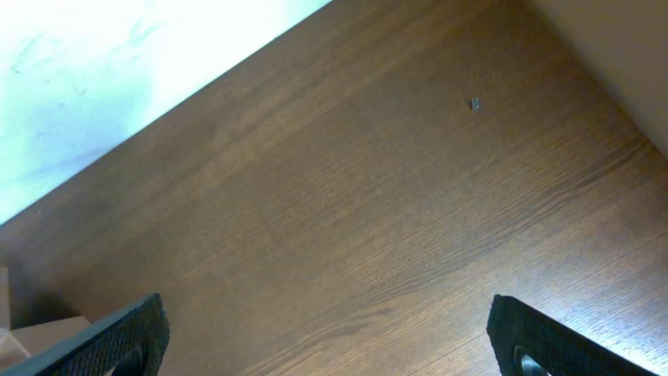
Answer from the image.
<question>Who's farther from the camera here, the spot at (36, 313) or the spot at (557, 203)?</question>
<answer>the spot at (36, 313)</answer>
<question>Depth estimate for the spot at (348, 191), please. Round it. Say it as you would aloud.</question>
<answer>forty-six centimetres</answer>
<question>From the camera, how far is the spot at (91, 165)? Round it. Say it as you would aloud.</question>
<answer>fifty-four centimetres</answer>
<question>what is distance of the spot at (502, 160) to the camera
Round it. Say it as you would aloud.</question>
<answer>forty-three centimetres</answer>
<question>How far is the spot at (355, 197) from where the picture was taken? Round it. Say it as you would aloud.</question>
<answer>forty-six centimetres</answer>
<question>What distance separates the spot at (348, 191) from the spot at (91, 165)? Round it. Say it as you would aloud.</question>
<answer>forty-two centimetres</answer>
